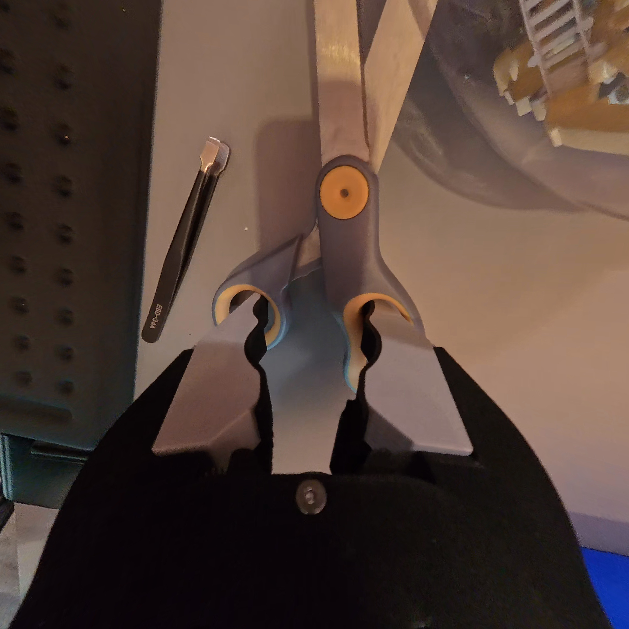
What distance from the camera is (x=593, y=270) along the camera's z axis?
14.8 centimetres

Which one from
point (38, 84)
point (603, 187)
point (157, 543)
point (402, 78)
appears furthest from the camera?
point (603, 187)

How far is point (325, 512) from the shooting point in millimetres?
48

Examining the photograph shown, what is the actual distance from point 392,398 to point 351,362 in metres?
0.051

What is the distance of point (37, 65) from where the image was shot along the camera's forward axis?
11.0 centimetres

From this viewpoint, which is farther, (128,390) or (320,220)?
(128,390)

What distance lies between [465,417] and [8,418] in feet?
0.791

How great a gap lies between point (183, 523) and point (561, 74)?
0.514 ft

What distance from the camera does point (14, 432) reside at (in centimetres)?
16.1

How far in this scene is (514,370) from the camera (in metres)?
0.165

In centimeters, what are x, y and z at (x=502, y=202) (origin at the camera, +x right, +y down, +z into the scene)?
(10.0, -5.9, 14.1)

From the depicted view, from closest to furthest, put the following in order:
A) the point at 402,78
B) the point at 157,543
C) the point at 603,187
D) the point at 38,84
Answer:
the point at 157,543
the point at 402,78
the point at 38,84
the point at 603,187

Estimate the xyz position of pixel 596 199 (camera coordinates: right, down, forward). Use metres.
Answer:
(0.148, -0.061, 0.139)

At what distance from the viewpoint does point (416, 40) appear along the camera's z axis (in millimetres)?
86

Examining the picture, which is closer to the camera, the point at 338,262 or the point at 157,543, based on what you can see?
the point at 157,543

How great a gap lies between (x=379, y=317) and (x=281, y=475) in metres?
0.071

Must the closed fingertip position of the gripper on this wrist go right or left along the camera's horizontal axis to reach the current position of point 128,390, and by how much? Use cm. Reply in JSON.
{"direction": "left", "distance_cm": 11.9}

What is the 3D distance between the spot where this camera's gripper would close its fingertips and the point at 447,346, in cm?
8.9

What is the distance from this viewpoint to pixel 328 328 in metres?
0.161

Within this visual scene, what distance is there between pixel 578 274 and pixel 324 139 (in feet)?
0.525

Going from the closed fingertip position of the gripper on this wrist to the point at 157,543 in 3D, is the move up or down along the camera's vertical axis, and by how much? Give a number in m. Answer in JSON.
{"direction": "down", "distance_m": 0.053}

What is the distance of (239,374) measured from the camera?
0.080m

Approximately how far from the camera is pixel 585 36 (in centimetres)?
7.6

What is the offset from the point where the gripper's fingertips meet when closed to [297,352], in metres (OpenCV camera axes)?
(-0.011, 0.039, 0.013)

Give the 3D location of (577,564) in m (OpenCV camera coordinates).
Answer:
(0.045, 0.043, 0.045)

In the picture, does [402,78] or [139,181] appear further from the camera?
[139,181]

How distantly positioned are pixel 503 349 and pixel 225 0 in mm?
231
